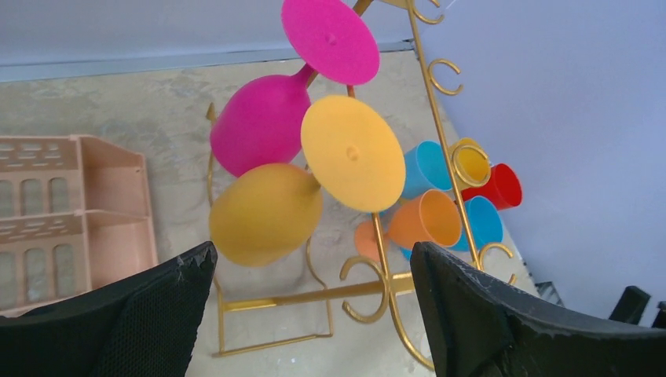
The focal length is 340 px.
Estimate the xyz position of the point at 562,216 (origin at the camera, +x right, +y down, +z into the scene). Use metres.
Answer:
(0.526, 0.058, 0.783)

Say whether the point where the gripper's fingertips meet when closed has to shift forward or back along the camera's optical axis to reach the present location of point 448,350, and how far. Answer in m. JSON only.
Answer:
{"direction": "back", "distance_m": 0.035}

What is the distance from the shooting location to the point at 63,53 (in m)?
0.434

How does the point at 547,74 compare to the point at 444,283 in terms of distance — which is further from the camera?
the point at 547,74

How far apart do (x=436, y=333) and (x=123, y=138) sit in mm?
474

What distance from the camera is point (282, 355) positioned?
0.465 metres

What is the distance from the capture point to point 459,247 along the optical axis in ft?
1.793

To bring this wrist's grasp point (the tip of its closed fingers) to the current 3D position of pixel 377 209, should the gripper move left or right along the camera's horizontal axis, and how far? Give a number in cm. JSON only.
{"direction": "right", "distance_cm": 3.0}

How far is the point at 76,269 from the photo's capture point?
1.226 feet

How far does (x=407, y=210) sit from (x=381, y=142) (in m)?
0.291

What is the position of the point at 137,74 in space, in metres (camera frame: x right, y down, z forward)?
(-0.293, -0.171, 0.488)

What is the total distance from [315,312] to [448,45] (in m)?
0.744

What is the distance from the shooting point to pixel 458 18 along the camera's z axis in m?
0.833

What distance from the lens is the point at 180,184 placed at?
0.468 metres

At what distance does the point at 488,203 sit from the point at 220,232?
0.438 meters

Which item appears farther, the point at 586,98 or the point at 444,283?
the point at 586,98

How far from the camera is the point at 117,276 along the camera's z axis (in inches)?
14.73

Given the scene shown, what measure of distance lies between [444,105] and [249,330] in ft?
2.500

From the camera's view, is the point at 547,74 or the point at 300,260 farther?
the point at 547,74

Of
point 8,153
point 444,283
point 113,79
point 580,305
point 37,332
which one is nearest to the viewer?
point 37,332

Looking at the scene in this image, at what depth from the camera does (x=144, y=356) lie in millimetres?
92

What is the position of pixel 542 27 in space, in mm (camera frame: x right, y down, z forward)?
(432, -346, 706)

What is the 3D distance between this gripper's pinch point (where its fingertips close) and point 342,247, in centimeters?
43.1

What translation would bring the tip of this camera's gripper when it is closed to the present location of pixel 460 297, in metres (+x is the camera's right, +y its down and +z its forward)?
(0.045, 0.007, -0.045)

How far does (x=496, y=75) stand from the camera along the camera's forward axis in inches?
31.62

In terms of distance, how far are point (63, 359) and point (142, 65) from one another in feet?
1.795

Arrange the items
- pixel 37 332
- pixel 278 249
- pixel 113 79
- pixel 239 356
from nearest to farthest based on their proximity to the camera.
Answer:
pixel 37 332 → pixel 278 249 → pixel 239 356 → pixel 113 79
